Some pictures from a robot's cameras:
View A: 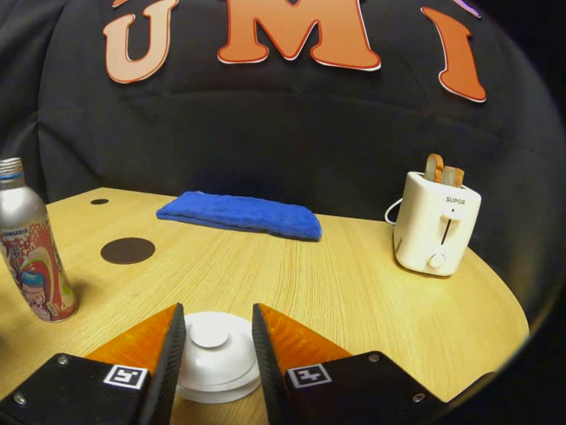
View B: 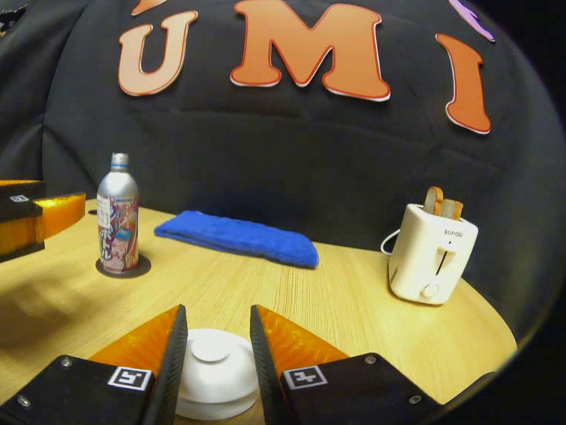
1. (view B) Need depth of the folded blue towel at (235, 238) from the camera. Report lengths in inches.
Around 20.2 in
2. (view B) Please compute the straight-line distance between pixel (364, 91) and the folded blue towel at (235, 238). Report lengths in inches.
Around 18.7 in
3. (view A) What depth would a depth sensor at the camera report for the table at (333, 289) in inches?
Around 12.9 in
